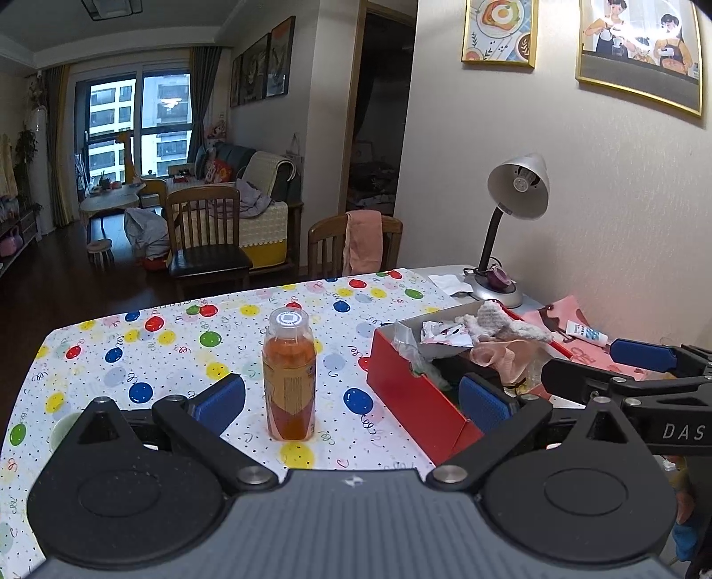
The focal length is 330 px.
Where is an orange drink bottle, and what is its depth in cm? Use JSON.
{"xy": [290, 379], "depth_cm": 36.6}
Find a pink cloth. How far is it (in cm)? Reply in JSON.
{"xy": [499, 359], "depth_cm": 47.2}
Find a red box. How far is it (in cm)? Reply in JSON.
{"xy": [416, 397], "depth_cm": 42.5}
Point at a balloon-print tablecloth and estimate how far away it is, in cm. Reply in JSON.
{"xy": [169, 352], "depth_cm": 54.1}
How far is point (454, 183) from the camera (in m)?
1.121
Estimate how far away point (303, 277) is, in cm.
243.2
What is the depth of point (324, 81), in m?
1.889
